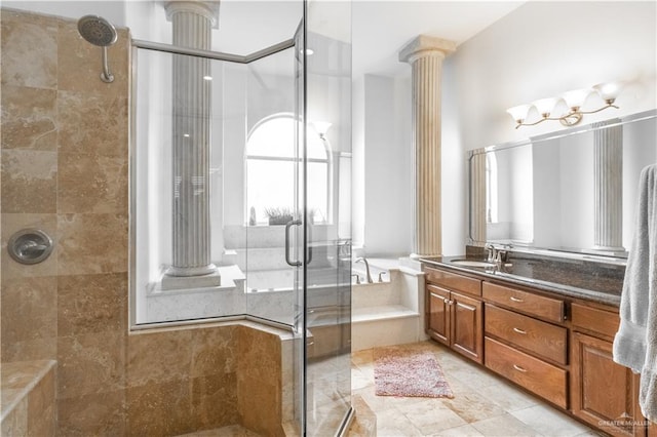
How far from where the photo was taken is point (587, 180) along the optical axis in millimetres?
2320

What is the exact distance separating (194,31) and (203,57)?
1.54 ft

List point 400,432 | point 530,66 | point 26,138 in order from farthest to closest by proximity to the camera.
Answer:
point 530,66
point 400,432
point 26,138

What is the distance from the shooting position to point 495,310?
2352 mm

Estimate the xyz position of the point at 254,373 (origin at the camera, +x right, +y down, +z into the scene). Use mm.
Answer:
(-376, 786, 1722)

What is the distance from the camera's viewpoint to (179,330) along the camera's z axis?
1.72m

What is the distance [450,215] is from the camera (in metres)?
3.69

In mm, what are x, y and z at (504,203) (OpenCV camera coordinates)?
(1551, -131, 3002)

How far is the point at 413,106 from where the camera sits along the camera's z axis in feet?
11.5

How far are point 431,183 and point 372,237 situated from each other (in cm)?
132

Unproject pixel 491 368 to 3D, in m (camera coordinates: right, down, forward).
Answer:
(1.14, 1.05, 2.38)

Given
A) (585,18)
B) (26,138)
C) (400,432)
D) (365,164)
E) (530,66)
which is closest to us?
(26,138)

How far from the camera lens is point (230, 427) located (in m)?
1.75

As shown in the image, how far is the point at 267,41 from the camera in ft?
7.08

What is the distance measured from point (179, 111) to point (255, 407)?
1.74 metres

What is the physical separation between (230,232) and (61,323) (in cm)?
93

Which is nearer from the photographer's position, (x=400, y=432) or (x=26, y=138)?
(x=26, y=138)

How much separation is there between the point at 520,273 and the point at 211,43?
9.31 ft

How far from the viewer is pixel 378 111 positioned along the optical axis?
450cm

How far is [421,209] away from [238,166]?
1986mm

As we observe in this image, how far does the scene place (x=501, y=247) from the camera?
3.02m

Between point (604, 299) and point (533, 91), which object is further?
point (533, 91)
